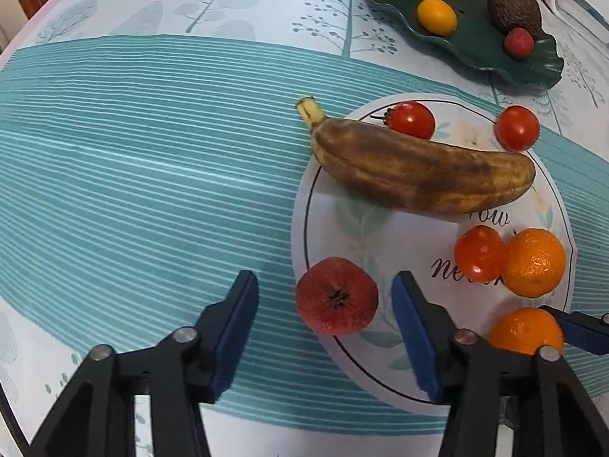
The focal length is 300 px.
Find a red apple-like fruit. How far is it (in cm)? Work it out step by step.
Location: (337, 297)
Edges: (309, 326), (364, 271)
Apparent span = sqrt((364 - 309)^2 + (326 - 271)^2) = 78 px
Actual span ≈ 3.2 cm
Depth = focal length * actual span / apparent span = 300 * 3.2 / 78 = 12.3 cm
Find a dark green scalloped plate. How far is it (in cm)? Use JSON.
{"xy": [476, 43], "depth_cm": 22.5}
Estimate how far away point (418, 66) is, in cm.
20.6
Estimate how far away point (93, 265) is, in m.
0.13
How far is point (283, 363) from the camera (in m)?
0.12
